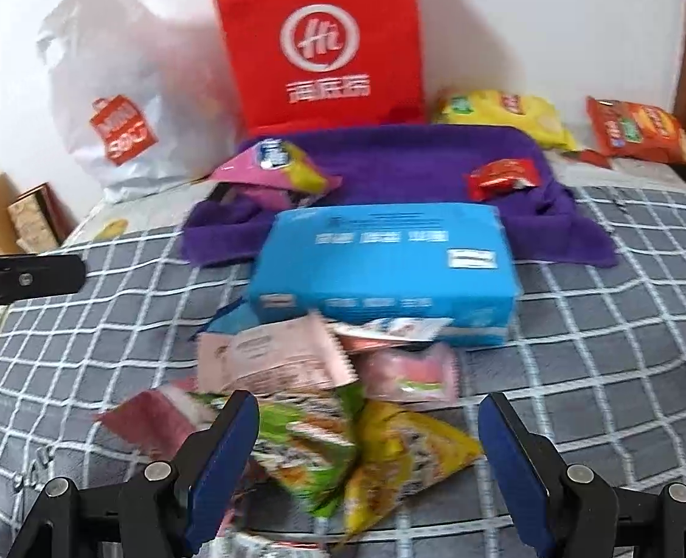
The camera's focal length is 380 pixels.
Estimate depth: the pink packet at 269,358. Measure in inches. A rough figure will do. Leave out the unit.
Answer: 7
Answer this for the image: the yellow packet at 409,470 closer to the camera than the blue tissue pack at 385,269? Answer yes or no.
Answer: yes
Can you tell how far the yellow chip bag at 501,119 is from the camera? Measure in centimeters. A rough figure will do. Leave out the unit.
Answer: 41
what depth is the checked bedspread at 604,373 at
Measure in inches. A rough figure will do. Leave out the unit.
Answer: 8
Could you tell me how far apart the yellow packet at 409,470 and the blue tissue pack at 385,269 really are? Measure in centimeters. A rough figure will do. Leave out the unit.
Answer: 11
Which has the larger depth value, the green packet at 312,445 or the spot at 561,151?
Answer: spot at 561,151
